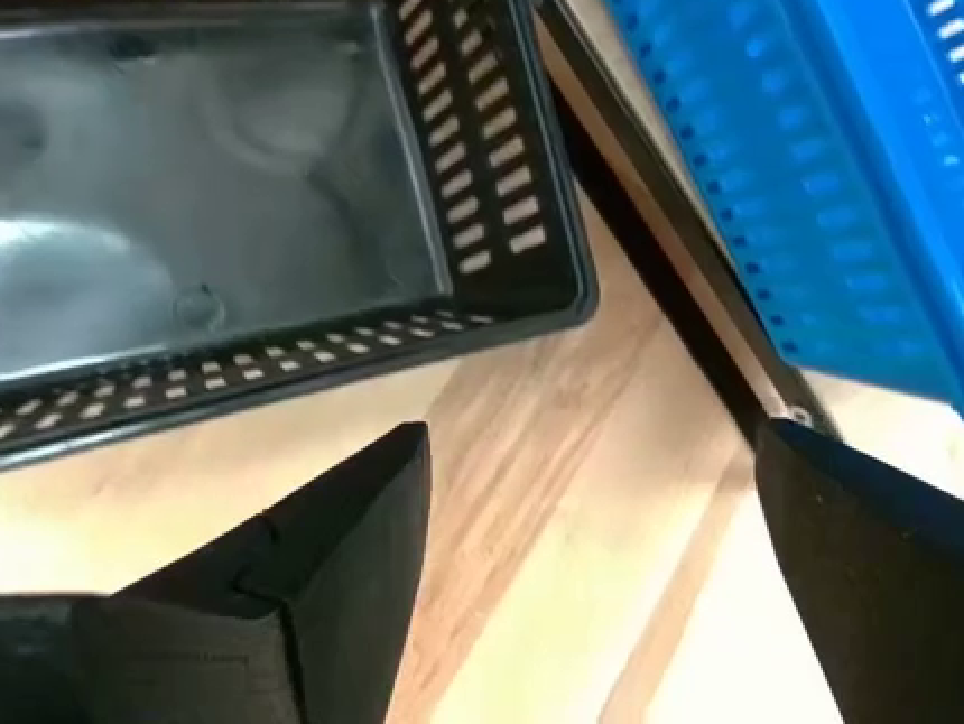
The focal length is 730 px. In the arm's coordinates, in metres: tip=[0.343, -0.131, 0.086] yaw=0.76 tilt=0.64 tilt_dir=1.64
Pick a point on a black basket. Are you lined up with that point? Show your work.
Black basket: at (54, 310)
Going straight down, the gripper lands at: (421, 442)
Error right in the image ≈ -0.084 m
Error up in the image ≈ 0.029 m
Image right, in the arm's axes = (cos(yaw), sin(yaw)) = (cos(0.76), sin(0.76)) = (0.725, 0.689)
Image up, in the arm's axes = (-sin(yaw), cos(yaw)) = (-0.689, 0.725)
Move = error right · image right + error up · image up = -0.084 · (0.725, 0.689) + 0.029 · (-0.689, 0.725) = (-0.081, -0.037) m
Goal = tip + move = (0.343, -0.131) + (-0.081, -0.037) = (0.262, -0.168) m
Distance to move = √((-0.081)² + (-0.037)²) = 0.089 m
Lined up (within 0.02 m)? 0.089 ≥ 0.02, so no
